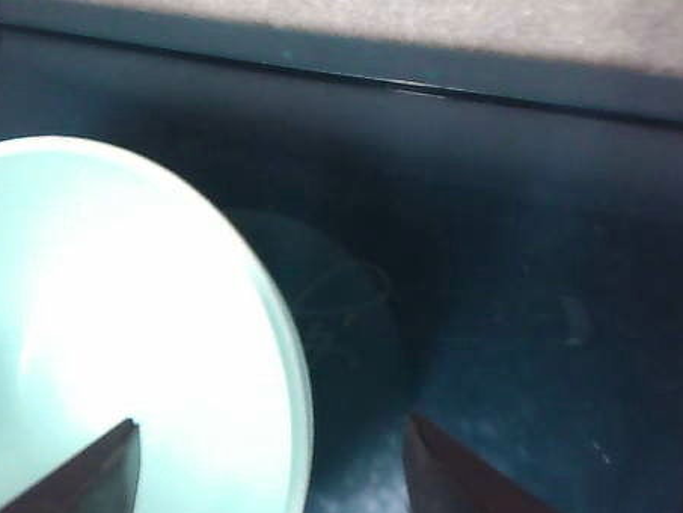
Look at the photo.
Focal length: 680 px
Is the target, the dark tray at 528,294, left or right of where the fingers are? -> right
If the hand keeps moving straight where it points, how far until the fingertips are level with the dark tray at 528,294? (in centimetres) -> approximately 4cm
Vertically, in the gripper's view, how far is the dark tray at 528,294 from the jaws' center line? (in centimetres) -> 1cm up
